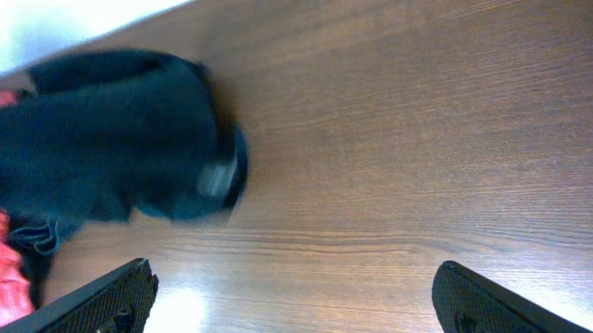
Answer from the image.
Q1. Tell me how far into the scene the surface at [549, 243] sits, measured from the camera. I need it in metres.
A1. Roughly 0.315 m.

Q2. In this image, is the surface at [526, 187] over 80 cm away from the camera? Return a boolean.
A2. False

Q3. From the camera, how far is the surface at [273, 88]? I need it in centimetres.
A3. Roughly 44.3 cm.

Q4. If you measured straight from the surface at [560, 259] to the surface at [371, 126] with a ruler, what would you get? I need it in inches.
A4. Roughly 9.7 in.

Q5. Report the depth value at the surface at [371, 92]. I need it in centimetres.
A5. Roughly 39.1 cm.

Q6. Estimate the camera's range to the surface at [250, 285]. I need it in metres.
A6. Roughly 0.441 m.

